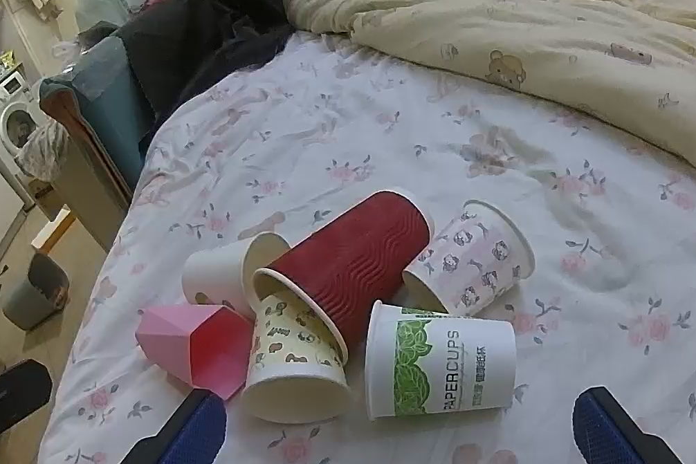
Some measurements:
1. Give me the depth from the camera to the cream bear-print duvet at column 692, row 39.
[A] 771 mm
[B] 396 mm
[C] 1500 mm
B
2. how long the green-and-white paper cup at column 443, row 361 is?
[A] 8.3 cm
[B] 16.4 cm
A
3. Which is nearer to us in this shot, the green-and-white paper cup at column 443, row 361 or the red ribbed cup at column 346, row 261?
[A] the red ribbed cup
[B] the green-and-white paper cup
B
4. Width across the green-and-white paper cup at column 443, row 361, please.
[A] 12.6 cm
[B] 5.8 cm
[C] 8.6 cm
B
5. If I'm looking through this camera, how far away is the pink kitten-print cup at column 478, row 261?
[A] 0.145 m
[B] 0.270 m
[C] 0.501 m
B
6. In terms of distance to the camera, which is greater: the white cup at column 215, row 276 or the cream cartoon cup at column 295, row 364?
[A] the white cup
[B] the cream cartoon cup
A
